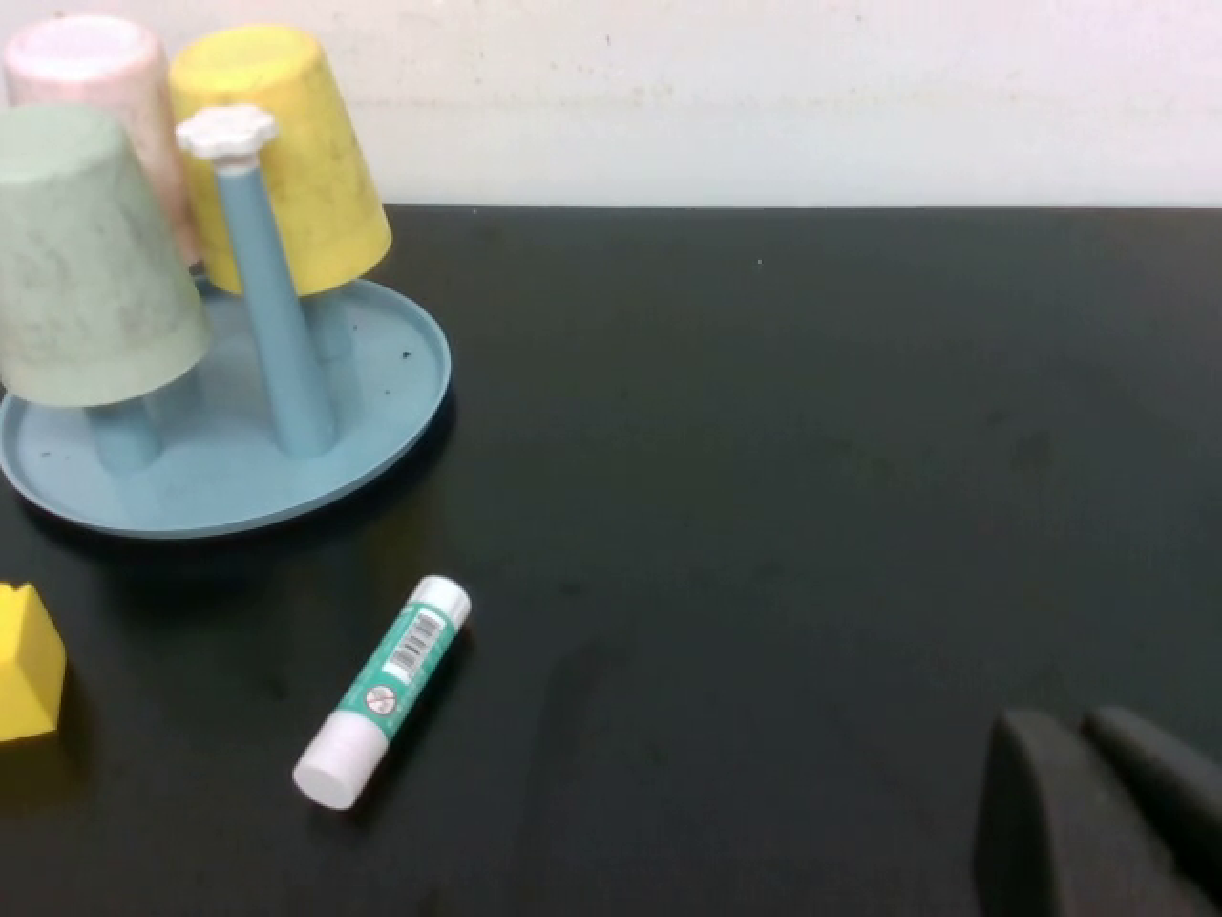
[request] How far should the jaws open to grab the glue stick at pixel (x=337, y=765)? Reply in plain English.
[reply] From the image, the width of the glue stick at pixel (x=337, y=765) is estimated at 1.8 cm.
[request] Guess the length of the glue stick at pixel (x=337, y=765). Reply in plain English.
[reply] Taking its longest dimension, the glue stick at pixel (x=337, y=765) measures about 8.4 cm.
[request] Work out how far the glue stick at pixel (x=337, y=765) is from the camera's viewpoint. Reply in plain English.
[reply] The glue stick at pixel (x=337, y=765) sits 32.9 cm from the camera.
